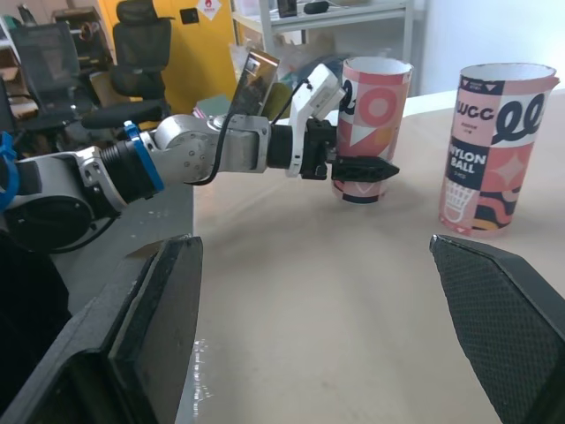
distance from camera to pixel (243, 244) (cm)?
Maybe 35.9 centimeters.
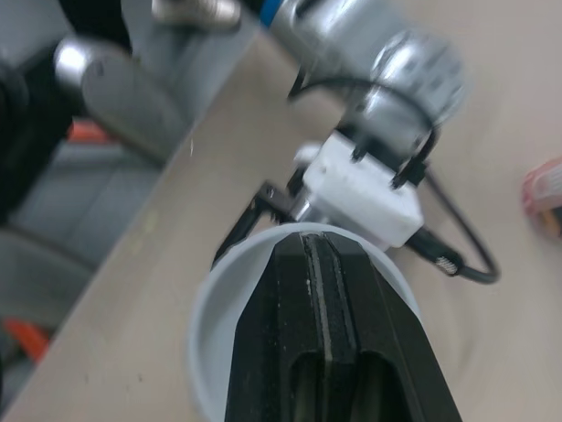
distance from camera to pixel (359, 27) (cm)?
Maybe 18.3 centimeters.
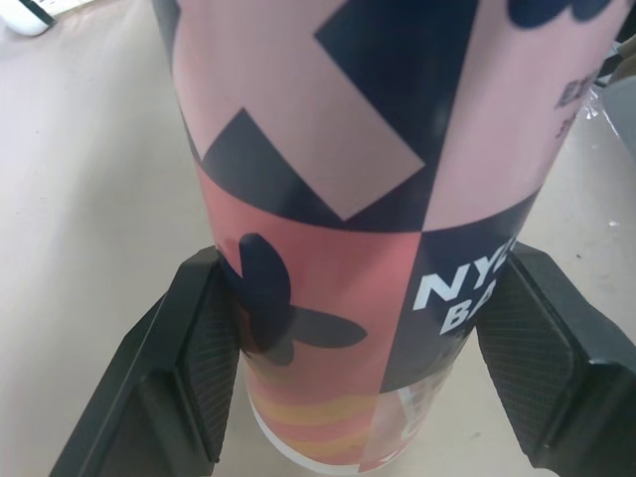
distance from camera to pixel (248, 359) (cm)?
Maybe 8.3 centimeters.
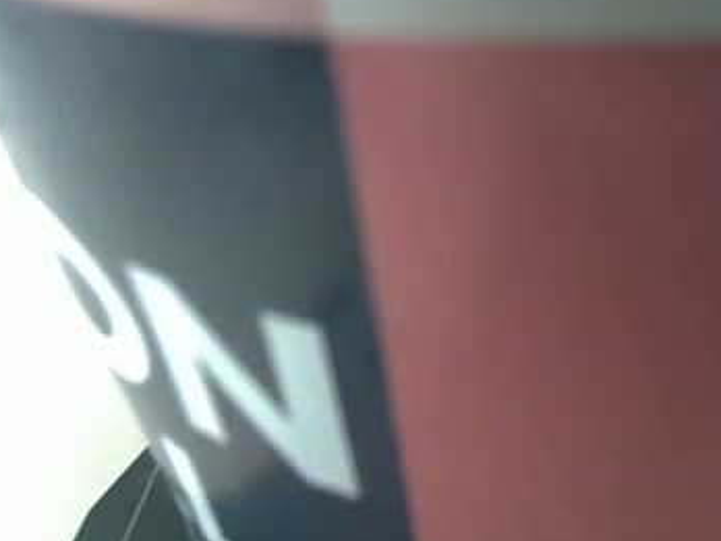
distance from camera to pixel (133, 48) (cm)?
Maybe 4.2 centimeters.
